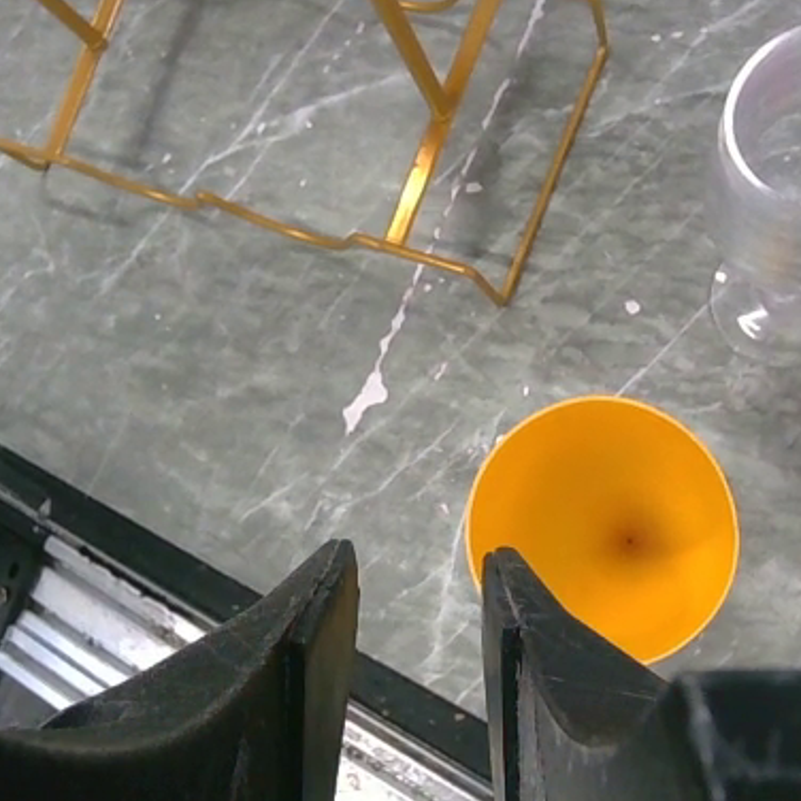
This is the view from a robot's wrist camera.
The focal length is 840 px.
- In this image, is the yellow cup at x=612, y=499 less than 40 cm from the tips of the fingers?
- Yes
